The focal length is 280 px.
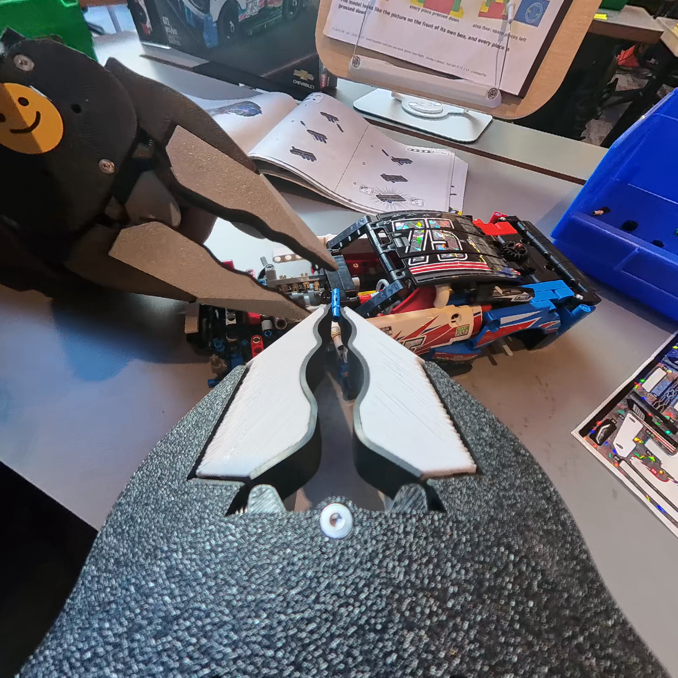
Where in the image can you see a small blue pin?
(335, 304)

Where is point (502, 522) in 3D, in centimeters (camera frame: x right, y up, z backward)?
(3.2, -3.6, -5.5)

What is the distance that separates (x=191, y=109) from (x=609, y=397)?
322 millimetres

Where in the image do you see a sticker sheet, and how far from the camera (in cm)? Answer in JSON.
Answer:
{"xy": [642, 433], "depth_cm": 19.9}

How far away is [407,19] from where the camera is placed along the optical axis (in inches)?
14.77

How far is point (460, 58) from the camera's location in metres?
0.373

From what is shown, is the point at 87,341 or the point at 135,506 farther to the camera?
the point at 87,341

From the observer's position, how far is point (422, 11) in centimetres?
36.9

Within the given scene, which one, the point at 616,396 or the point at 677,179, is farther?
the point at 677,179

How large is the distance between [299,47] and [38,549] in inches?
28.40

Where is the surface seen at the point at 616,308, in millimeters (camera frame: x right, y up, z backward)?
(262, 28, -268)

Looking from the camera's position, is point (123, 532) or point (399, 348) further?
point (399, 348)

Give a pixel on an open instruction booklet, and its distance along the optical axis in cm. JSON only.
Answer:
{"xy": [348, 154], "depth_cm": 37.0}

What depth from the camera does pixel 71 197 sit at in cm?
12.1

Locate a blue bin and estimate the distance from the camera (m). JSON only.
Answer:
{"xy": [623, 220], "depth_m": 0.358}

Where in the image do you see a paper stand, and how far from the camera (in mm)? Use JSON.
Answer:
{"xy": [422, 110], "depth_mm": 497}

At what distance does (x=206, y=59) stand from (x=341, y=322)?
2.511 feet

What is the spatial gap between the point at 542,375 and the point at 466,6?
0.467 m

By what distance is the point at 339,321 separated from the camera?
0.494ft

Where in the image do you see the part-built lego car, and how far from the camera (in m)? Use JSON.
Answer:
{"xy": [458, 293], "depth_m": 0.185}

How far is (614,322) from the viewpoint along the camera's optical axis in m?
0.258

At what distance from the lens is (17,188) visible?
0.378 feet

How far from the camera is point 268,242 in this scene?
0.285 m
